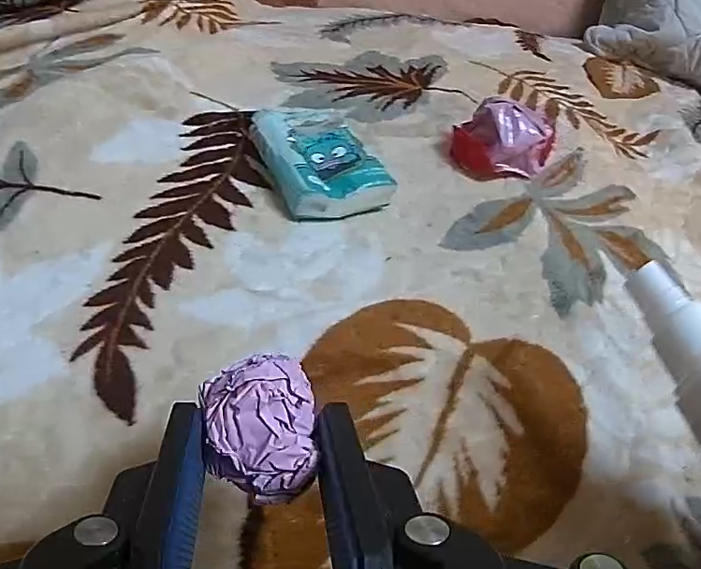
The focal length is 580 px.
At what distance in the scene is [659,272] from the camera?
0.164m

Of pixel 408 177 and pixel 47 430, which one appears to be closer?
pixel 47 430

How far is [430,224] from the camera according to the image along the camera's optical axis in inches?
11.63

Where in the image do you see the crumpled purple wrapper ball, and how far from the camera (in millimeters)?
[261, 438], 108 millimeters

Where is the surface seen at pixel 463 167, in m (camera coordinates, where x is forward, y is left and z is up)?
(0.342, -0.070, 0.070)

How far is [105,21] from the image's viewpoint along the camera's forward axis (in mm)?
429

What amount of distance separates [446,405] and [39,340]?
0.494 ft

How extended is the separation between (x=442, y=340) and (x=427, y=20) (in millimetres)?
474

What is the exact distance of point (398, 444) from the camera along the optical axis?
7.35 inches

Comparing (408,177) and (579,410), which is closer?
(579,410)

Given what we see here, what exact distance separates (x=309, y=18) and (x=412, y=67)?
5.87 inches

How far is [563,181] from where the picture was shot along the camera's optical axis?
351mm

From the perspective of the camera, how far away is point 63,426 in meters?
0.164

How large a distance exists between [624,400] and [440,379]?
8.3cm

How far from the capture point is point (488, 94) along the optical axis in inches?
17.40

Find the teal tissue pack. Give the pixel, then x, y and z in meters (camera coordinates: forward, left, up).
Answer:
(322,164), at (0.283, 0.013, 0.060)

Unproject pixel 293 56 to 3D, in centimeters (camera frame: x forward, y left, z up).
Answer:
(44.3, 4.3, 18.5)

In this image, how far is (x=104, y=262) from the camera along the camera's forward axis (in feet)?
0.745

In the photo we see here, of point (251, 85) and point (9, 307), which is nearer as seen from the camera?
point (9, 307)
